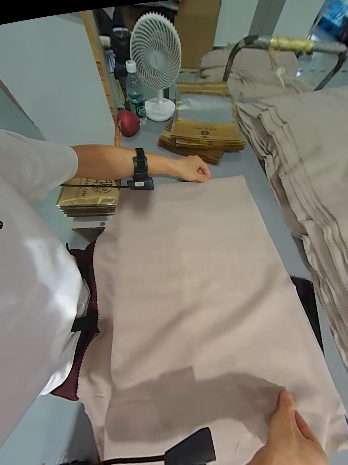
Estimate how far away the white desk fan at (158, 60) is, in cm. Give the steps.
Edge pixels: (155, 13), (155, 121)
True size ≈ 38.6 cm
Size in pixels = 121 − 13 = 108 px
Focal length ≈ 150 px
Distance from the camera = focal length × true size ÷ size in pixels = 150 × 38.6 ÷ 108 = 53.6 cm
